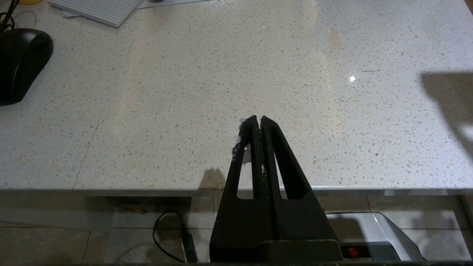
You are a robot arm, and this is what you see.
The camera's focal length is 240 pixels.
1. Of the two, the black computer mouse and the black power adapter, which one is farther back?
The black power adapter
